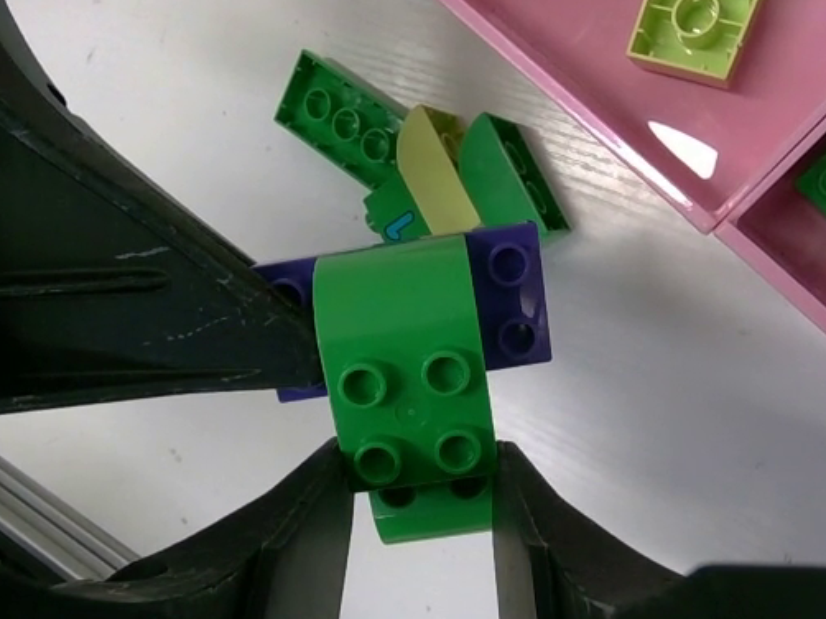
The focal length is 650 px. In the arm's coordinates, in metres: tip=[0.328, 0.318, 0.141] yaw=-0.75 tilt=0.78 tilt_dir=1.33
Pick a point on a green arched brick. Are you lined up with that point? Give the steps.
Green arched brick: at (400, 369)
Going straight down, the gripper lands at: (421, 455)
Error right in the image ≈ 0.005 m (measured in the arm's xy plane; from this camera angle, the point appears left of the landing spot)
Error up in the image ≈ 0.024 m
Image right, in the arm's axes = (cos(yaw), sin(yaw)) = (cos(-0.75), sin(-0.75)) = (0.732, -0.682)
Image up, in the arm's axes = (-sin(yaw), cos(yaw)) = (0.682, 0.732)
Move = error right · image right + error up · image up = 0.005 · (0.732, -0.682) + 0.024 · (0.682, 0.732) = (0.020, 0.014) m
Target = tip + move = (0.328, 0.318) + (0.020, 0.014) = (0.348, 0.332) m
Distance to move = √(0.020² + 0.014²) = 0.024 m
Lined up (within 0.02 m)? 0.024 ≥ 0.02, so no
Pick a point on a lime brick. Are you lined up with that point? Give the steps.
Lime brick: at (698, 25)
Going straight down, the gripper lands at: (421, 455)
Error right in the image ≈ 0.043 m
Error up in the image ≈ 0.112 m
Image right, in the arm's axes = (cos(yaw), sin(yaw)) = (cos(-0.75), sin(-0.75)) = (0.732, -0.682)
Image up, in the arm's axes = (-sin(yaw), cos(yaw)) = (0.682, 0.732)
Move = error right · image right + error up · image up = 0.043 · (0.732, -0.682) + 0.112 · (0.682, 0.732) = (0.108, 0.053) m
Target = tip + move = (0.328, 0.318) + (0.108, 0.053) = (0.436, 0.371) m
Distance to move = √(0.108² + 0.053²) = 0.120 m
Lined up (within 0.02 m)? 0.120 ≥ 0.02, so no
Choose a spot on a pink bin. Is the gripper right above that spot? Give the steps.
Pink bin: at (598, 25)
Going straight down, the gripper lands at: (421, 455)
Error right in the image ≈ 0.008 m
Error up in the image ≈ 0.120 m
Image right, in the arm's axes = (cos(yaw), sin(yaw)) = (cos(-0.75), sin(-0.75)) = (0.732, -0.682)
Image up, in the arm's axes = (-sin(yaw), cos(yaw)) = (0.682, 0.732)
Move = error right · image right + error up · image up = 0.008 · (0.732, -0.682) + 0.120 · (0.682, 0.732) = (0.088, 0.082) m
Target = tip + move = (0.328, 0.318) + (0.088, 0.082) = (0.416, 0.400) m
Distance to move = √(0.088² + 0.082²) = 0.120 m
Lined up (within 0.02 m)? 0.120 ≥ 0.02, so no
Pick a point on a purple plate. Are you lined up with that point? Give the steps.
Purple plate: at (514, 287)
Going straight down, the gripper lands at: (421, 455)
Error right in the image ≈ 0.019 m
Error up in the image ≈ 0.038 m
Image right, in the arm's axes = (cos(yaw), sin(yaw)) = (cos(-0.75), sin(-0.75)) = (0.732, -0.682)
Image up, in the arm's axes = (-sin(yaw), cos(yaw)) = (0.682, 0.732)
Move = error right · image right + error up · image up = 0.019 · (0.732, -0.682) + 0.038 · (0.682, 0.732) = (0.040, 0.015) m
Target = tip + move = (0.328, 0.318) + (0.040, 0.015) = (0.368, 0.333) m
Distance to move = √(0.040² + 0.015²) = 0.043 m
Lined up (within 0.02 m)? 0.043 ≥ 0.02, so no
